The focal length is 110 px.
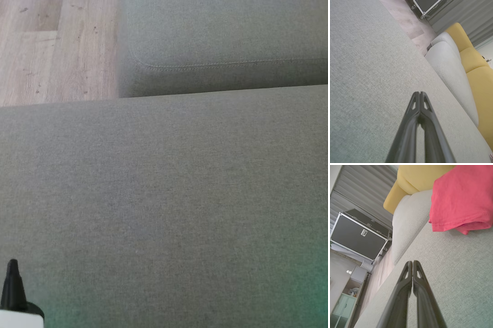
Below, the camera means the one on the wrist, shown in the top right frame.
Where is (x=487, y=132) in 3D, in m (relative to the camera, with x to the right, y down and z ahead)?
(0.536, 0.360, 0.716)

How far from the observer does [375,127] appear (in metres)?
0.140

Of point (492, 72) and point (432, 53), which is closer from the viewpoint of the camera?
point (432, 53)

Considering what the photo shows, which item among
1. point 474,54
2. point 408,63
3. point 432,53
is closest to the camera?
point 408,63

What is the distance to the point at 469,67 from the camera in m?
1.664

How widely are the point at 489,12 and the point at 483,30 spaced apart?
0.445 m

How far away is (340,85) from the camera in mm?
135

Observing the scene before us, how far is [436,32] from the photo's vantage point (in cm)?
335.5

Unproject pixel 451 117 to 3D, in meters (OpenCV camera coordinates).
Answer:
(0.115, 0.104, 0.303)

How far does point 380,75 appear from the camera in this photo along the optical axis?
0.608ft

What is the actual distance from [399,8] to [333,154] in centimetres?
201.8

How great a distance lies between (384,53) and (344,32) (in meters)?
0.071

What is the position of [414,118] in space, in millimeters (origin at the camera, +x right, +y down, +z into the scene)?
(2, 24, 71)

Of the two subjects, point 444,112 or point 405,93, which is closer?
point 405,93

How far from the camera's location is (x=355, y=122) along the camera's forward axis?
12.7cm

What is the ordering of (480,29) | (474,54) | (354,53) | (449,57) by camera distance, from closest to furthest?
(354,53) < (449,57) < (474,54) < (480,29)

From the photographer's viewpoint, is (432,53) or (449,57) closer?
(449,57)

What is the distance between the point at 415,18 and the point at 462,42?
3.899 ft

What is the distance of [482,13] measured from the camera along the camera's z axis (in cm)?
282.8

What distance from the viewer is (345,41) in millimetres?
170

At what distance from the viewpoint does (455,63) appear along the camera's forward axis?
94.8cm

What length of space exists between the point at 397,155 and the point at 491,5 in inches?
154.37

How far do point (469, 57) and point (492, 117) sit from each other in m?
1.436
